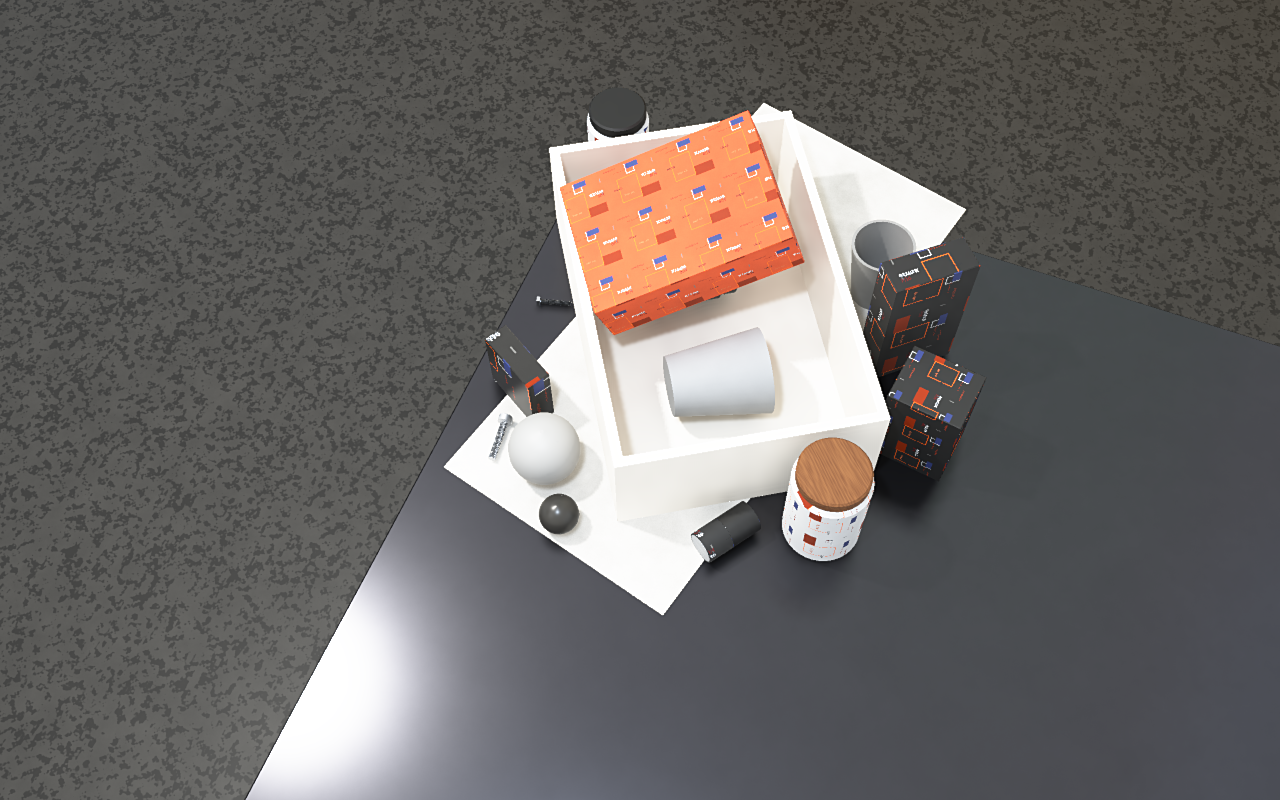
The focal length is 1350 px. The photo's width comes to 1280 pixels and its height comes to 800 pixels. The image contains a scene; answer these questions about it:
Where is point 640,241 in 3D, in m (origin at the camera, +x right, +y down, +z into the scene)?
(0.000, -0.155, 1.319)

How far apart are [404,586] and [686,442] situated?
12.38 inches

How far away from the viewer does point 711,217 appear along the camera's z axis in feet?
4.28

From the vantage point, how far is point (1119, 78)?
2.58 m

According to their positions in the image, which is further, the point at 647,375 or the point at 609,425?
the point at 647,375

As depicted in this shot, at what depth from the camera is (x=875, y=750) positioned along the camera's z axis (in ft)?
4.00

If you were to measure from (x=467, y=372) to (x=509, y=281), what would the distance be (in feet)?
0.64

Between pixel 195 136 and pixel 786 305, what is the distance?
1.52 meters

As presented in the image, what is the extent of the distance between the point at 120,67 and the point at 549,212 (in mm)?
919

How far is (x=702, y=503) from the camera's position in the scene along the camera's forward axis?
4.373 feet

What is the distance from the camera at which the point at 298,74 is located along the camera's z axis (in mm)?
2609

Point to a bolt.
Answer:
(503,425)

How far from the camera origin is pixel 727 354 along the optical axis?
1.32m

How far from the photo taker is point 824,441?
1234mm

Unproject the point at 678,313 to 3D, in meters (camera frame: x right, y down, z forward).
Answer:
(0.041, -0.093, 1.447)

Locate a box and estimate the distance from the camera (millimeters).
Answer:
(680, 224), 1312 millimeters

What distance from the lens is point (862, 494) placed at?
1.21 meters

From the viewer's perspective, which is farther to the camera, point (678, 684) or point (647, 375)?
point (647, 375)

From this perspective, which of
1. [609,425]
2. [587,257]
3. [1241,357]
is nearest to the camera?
[609,425]
